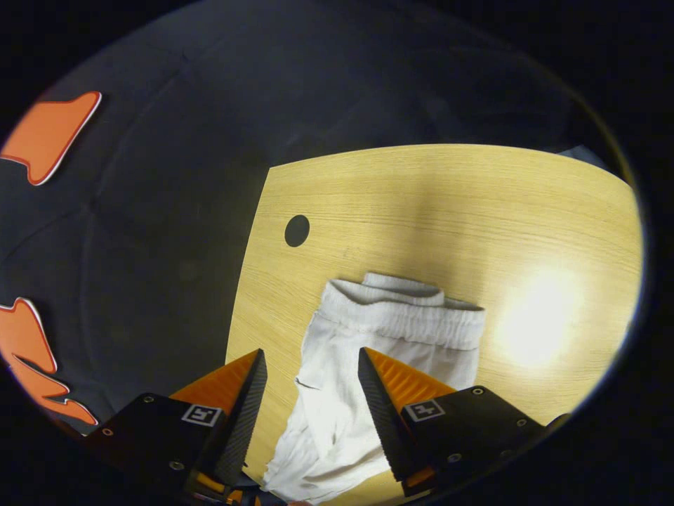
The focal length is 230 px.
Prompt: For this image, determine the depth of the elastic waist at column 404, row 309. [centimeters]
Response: roughly 21.8 cm

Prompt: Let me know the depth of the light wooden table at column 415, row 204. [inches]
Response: roughly 9.9 in

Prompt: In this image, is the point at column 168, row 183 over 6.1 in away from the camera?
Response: yes

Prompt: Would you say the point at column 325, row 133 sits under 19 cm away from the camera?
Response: no

